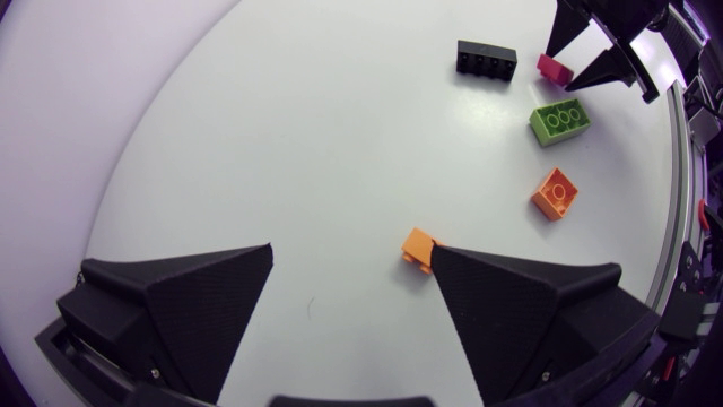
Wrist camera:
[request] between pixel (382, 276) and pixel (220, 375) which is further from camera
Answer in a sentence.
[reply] That's pixel (382, 276).
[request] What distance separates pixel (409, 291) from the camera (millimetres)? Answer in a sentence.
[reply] Pixel (409, 291) sits about 190 millimeters away.
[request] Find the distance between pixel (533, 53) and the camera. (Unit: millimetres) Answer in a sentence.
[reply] It's 217 millimeters away.
